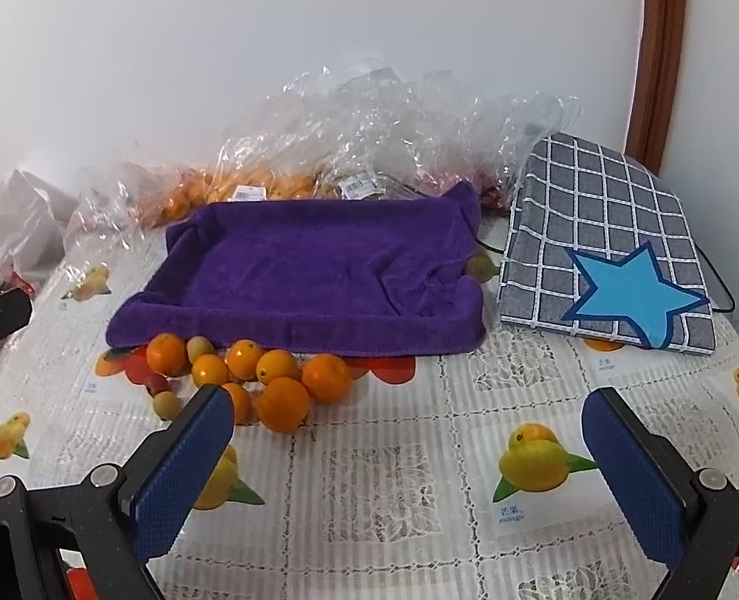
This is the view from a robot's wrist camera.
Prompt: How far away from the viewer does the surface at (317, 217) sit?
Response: 51.2 centimetres

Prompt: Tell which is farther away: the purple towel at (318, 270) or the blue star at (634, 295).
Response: the purple towel

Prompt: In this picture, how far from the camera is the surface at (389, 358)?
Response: 35.6 centimetres

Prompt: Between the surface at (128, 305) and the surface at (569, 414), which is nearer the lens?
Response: the surface at (569, 414)

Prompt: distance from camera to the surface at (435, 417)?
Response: 31.1 centimetres

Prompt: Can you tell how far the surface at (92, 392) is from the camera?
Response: 33.6 centimetres

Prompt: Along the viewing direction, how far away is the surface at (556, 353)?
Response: 34.3 centimetres

